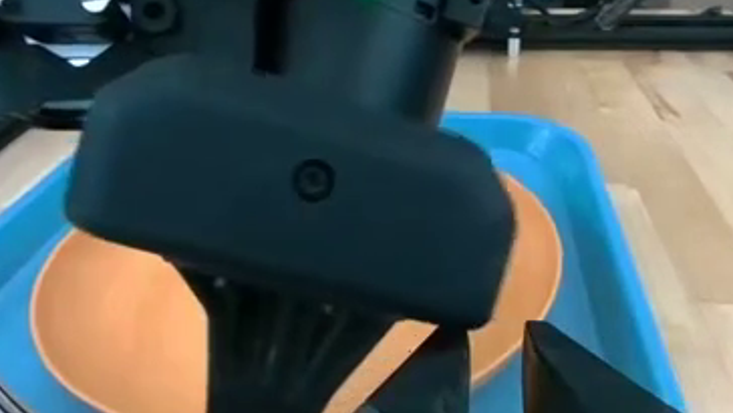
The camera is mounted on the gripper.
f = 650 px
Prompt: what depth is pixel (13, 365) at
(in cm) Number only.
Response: 32

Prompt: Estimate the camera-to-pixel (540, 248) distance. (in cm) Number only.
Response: 32

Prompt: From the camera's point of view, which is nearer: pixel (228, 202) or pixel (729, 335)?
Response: pixel (228, 202)

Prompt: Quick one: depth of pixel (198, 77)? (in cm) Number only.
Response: 10

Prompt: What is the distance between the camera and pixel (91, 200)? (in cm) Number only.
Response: 9

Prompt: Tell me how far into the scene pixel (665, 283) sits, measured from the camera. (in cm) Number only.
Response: 34

